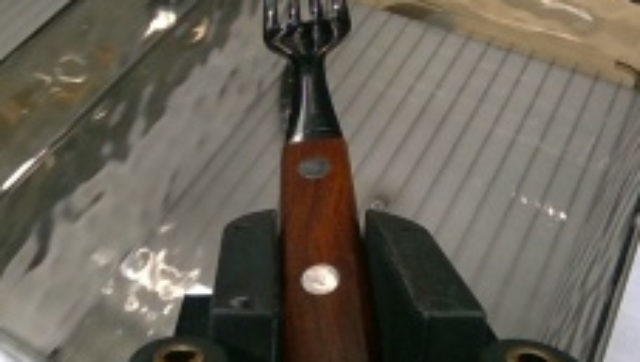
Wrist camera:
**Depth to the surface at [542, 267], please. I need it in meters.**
0.239 meters.

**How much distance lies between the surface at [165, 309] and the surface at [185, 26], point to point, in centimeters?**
10.4 centimeters.

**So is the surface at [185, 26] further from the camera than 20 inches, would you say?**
No.

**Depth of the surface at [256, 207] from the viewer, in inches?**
10.0 inches.

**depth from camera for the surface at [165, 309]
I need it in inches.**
8.9 inches.

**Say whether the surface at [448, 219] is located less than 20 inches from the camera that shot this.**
Yes.

